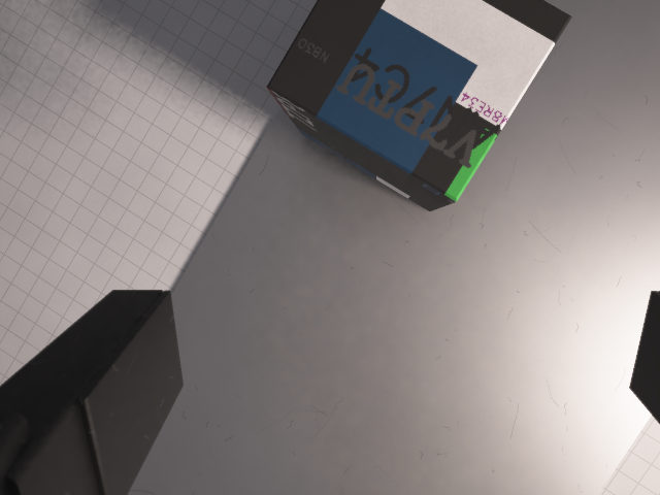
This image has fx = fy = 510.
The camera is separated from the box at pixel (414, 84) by 15.6 cm.
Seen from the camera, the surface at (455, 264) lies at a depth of 23.4 cm.
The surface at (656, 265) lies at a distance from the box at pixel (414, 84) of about 15.2 cm.
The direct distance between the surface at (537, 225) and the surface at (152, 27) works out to 20.5 cm.
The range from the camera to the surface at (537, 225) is 23.0 cm.
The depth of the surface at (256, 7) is 24.1 cm.
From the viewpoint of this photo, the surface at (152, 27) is 24.6 cm away.
